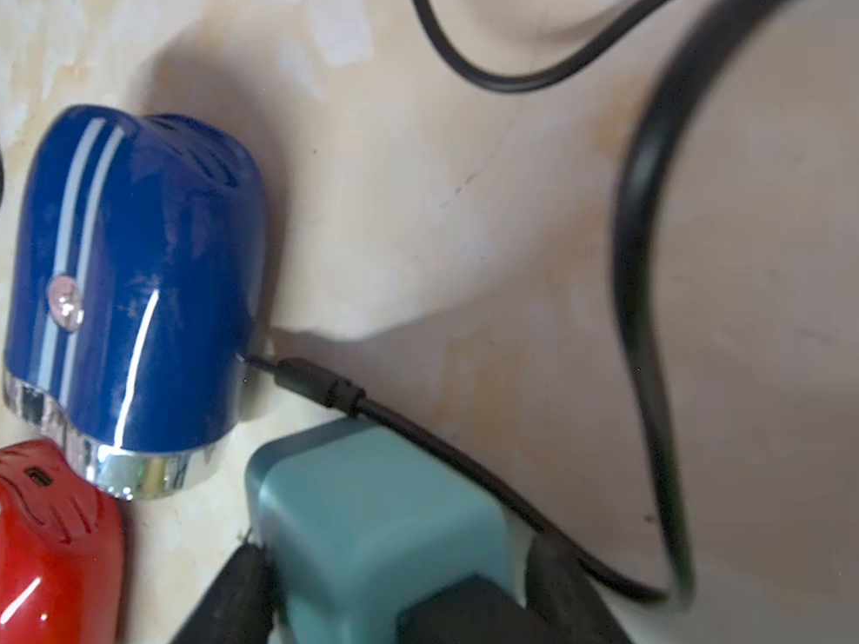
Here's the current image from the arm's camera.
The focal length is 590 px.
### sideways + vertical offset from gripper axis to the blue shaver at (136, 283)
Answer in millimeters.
Left by 48 mm, up by 34 mm.

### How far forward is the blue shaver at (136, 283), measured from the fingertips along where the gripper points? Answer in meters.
Approximately 0.030 m.

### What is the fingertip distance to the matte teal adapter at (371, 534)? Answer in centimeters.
Approximately 2.1 cm.

